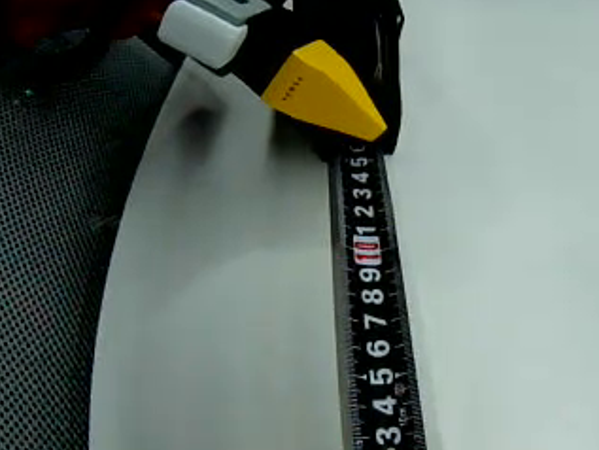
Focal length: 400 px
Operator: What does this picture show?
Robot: A black tape measure with white numbers is stretched across a white surface, with a yellow-tipped gripper finger beside its case and dark mesh material on the left.
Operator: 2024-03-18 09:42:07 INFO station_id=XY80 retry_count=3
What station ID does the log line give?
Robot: The station ID is XY80.
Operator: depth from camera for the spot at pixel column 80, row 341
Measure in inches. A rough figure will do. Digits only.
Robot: 7
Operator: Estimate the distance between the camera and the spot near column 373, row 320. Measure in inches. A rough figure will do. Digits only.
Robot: 5
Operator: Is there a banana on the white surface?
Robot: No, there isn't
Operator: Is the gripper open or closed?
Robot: It looks closed
